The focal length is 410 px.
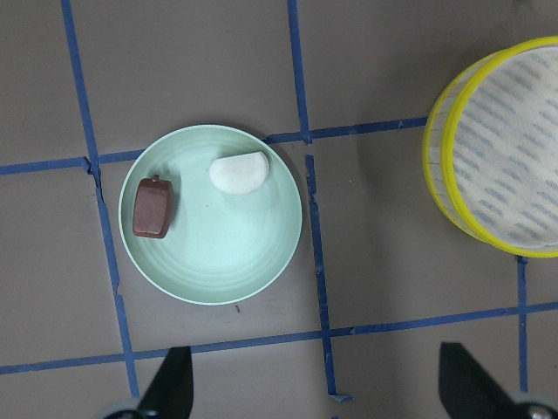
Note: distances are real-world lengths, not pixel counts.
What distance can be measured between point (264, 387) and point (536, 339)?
1.155 ft

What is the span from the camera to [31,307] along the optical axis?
49.5 centimetres

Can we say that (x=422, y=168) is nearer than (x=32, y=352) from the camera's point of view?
Yes

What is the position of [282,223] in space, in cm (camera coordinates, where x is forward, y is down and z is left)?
(47.0, 1.7, 0.5)

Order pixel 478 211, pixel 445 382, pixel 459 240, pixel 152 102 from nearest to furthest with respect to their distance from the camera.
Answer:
pixel 445 382 < pixel 478 211 < pixel 152 102 < pixel 459 240

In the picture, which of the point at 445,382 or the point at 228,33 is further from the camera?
the point at 228,33

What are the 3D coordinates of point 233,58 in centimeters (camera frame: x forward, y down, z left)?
(44.1, -16.3, 5.7)

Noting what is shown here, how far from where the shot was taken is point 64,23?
0.429 metres

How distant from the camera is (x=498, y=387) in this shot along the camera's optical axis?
0.116 m

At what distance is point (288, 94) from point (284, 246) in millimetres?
171

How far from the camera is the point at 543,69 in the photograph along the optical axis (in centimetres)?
38.8

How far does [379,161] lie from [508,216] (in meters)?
0.145

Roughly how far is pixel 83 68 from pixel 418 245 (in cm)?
43.1

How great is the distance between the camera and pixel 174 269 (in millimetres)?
481

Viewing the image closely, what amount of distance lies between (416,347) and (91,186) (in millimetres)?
440

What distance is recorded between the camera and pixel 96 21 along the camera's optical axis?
0.430 metres

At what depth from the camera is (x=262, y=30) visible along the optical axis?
1.430 feet

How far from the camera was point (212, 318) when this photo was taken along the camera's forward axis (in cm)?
50.3

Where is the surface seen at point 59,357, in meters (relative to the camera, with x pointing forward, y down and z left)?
(0.510, 0.186, 0.284)

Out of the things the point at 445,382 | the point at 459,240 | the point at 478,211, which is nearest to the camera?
the point at 445,382

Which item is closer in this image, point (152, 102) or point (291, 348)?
point (152, 102)

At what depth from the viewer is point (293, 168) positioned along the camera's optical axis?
1.536 feet

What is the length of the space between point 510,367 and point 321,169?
354mm
